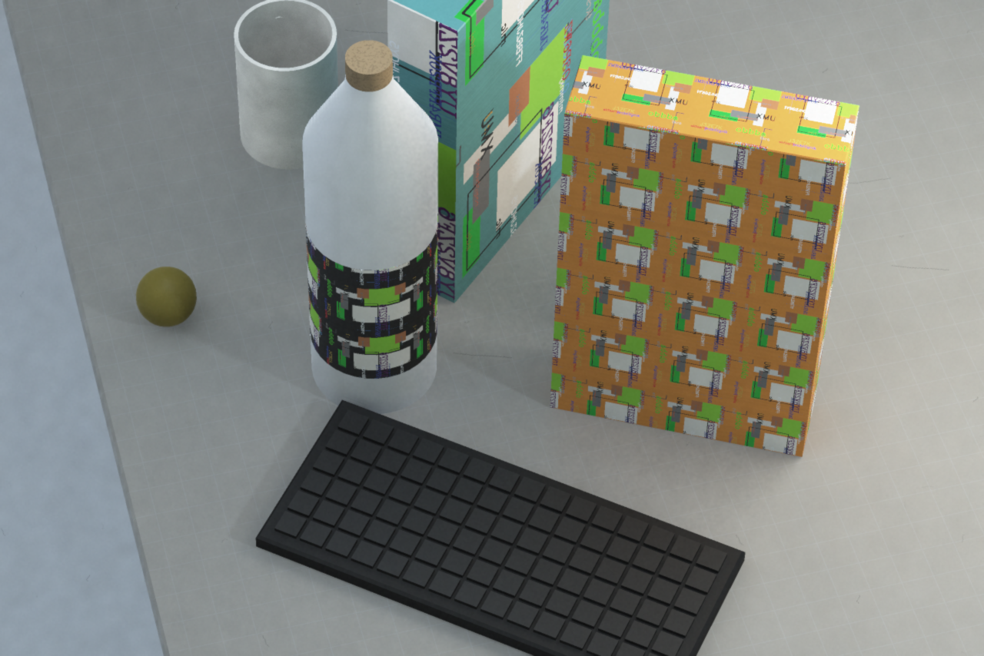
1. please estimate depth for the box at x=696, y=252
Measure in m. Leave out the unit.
2.14
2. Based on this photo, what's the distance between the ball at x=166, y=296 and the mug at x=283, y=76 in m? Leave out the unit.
0.18
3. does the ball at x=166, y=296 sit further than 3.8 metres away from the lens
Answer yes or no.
no
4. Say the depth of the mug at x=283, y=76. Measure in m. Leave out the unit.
2.36
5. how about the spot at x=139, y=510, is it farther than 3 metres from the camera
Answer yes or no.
no
